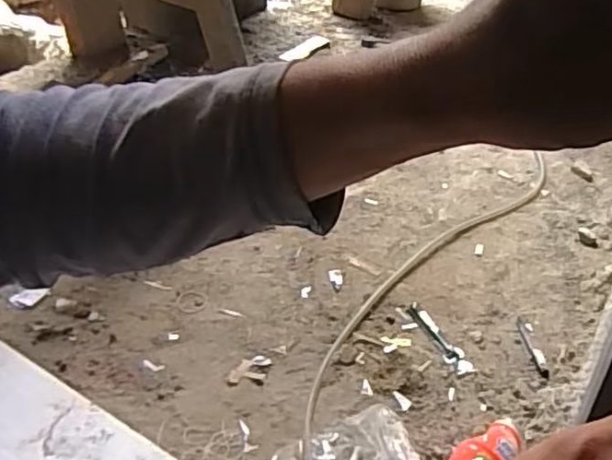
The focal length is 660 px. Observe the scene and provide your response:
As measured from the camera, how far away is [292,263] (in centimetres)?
105.4

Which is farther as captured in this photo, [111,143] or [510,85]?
[111,143]

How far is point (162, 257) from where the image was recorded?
1.059 feet

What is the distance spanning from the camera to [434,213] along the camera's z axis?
1.17m

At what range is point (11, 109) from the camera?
1.076 feet

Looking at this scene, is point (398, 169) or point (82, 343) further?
point (398, 169)

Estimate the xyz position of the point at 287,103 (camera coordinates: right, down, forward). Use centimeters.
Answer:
(-0.7, -4.8, 25.1)

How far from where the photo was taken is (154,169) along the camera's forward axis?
0.963ft

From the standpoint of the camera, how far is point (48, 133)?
317 mm

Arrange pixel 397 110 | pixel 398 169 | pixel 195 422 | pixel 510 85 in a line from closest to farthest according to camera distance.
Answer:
pixel 510 85 < pixel 397 110 < pixel 195 422 < pixel 398 169

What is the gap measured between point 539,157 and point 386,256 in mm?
485

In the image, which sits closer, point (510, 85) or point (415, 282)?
point (510, 85)

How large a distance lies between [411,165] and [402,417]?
1.845 feet

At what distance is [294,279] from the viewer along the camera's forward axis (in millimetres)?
1027

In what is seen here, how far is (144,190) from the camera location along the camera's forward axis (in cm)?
29.9

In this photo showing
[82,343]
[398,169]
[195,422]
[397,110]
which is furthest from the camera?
[398,169]

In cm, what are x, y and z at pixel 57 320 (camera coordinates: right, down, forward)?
(-31.2, 11.0, 93.2)

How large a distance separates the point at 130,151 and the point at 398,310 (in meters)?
0.74

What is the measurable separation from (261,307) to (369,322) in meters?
0.15

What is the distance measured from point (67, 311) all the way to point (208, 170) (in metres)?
0.72

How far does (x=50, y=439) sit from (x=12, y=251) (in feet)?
1.53

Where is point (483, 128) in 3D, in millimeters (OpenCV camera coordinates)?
(59, -34, 211)

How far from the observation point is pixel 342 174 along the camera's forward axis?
26.0cm
